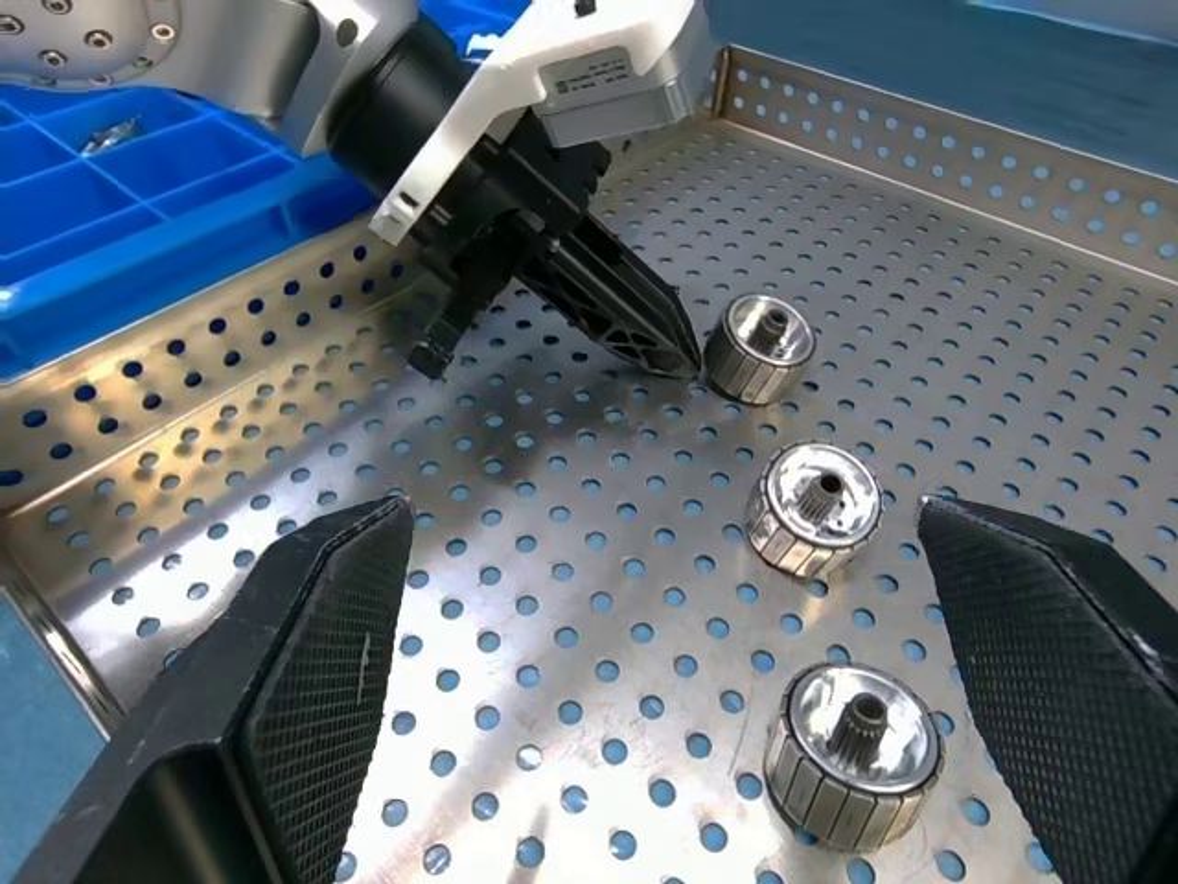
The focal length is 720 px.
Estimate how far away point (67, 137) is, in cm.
33.3
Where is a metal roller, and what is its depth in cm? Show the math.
Position in the image: (759, 350)
Endpoints: (729, 394), (786, 304)
Size in the image = √((786 - 729)² + (394 - 304)²) = 107 px
True size ≈ 3.9 cm
Depth = focal length · true size / size in the image = 720 · 3.9 / 107 = 26.2 cm
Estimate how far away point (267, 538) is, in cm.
22.4
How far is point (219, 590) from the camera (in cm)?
21.1
